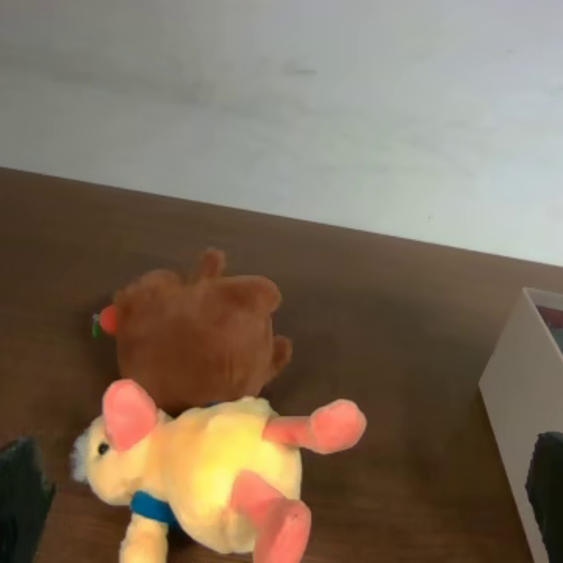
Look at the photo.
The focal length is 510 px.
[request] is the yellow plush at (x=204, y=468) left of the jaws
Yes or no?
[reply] Yes.
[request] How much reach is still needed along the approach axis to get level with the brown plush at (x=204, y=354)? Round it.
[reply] About 17 cm.
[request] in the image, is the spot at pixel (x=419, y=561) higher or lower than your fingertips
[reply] Lower.
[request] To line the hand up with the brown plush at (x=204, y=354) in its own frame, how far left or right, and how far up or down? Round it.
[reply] Left by 5 cm and down by 9 cm.
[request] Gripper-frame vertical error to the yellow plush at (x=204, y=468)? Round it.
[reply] Down by 10 cm.
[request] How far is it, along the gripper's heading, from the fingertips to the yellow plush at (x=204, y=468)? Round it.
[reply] About 9 cm.
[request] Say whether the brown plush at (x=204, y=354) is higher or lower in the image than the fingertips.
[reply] Higher.
